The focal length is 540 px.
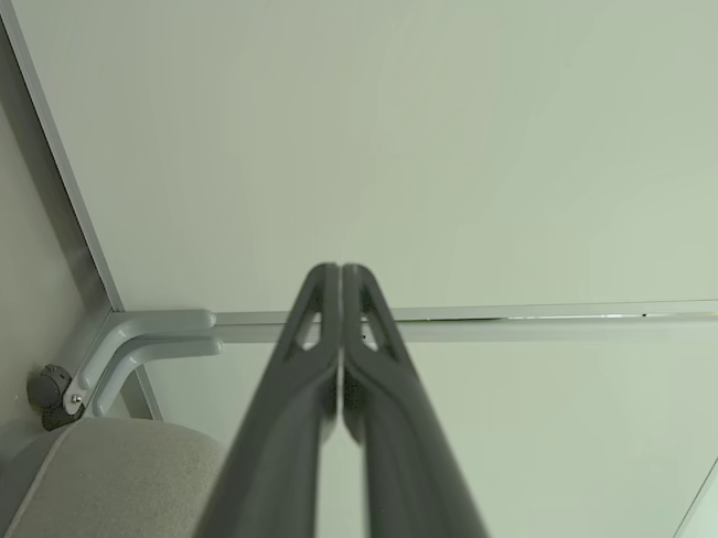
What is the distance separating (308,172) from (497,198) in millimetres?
275

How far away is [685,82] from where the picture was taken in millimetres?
681

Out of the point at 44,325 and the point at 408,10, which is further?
the point at 44,325

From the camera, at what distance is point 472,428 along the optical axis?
1.115m

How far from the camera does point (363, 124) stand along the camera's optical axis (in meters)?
0.722

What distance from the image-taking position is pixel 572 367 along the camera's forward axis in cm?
101.0

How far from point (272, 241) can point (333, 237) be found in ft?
0.313

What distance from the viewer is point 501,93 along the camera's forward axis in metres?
0.694

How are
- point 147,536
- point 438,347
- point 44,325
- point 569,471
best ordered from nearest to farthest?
point 147,536, point 44,325, point 438,347, point 569,471

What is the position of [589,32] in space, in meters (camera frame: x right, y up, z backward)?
(0.276, 0.283, -0.646)

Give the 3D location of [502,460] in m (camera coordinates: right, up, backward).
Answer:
(0.309, -0.409, -1.187)

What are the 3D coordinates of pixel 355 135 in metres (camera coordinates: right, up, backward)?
(-0.002, 0.184, -0.732)

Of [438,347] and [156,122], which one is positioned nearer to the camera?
[156,122]

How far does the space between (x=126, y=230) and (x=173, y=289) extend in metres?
0.129

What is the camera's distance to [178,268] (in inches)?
34.32

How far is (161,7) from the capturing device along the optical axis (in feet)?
2.070

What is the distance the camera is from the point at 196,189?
0.782m

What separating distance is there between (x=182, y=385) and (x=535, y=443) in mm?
727

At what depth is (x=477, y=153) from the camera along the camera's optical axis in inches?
29.40

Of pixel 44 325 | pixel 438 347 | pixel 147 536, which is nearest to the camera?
pixel 147 536

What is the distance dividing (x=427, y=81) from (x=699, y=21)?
1.051 ft

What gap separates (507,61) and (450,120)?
99 millimetres

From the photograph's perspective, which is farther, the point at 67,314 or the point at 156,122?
the point at 67,314
